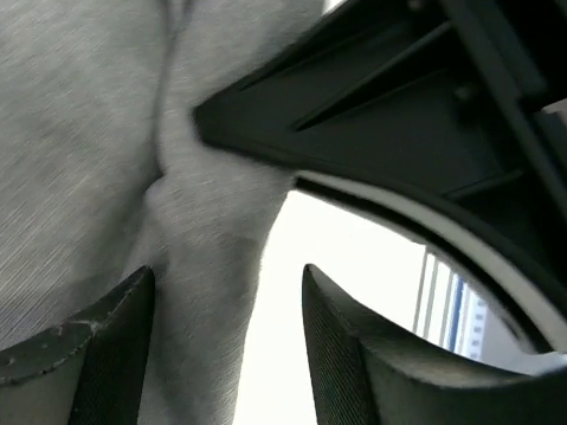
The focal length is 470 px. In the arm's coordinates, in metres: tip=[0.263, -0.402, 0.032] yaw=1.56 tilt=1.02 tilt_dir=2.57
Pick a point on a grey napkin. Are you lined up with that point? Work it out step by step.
Grey napkin: at (20, 131)
Where the gripper would land if lowered vertically: (222, 274)
Offset right in the image ≈ -0.054 m
Offset up in the image ≈ 0.043 m
Image right, in the arm's axes = (cos(yaw), sin(yaw)) = (cos(1.56), sin(1.56)) = (0.011, 1.000)
Image up, in the arm's axes = (-sin(yaw), cos(yaw)) = (-1.000, 0.011)
Move = offset right × image right + offset up × image up = -0.054 × (0.011, 1.000) + 0.043 × (-1.000, 0.011) = (-0.044, -0.054) m
Goal = tip + move = (0.263, -0.402) + (-0.044, -0.054) = (0.219, -0.456) m
Length of the move = √((-0.044)² + (-0.054)²) = 0.070 m
Lined up (within 0.02 m)? 0.070 ≥ 0.02, so no
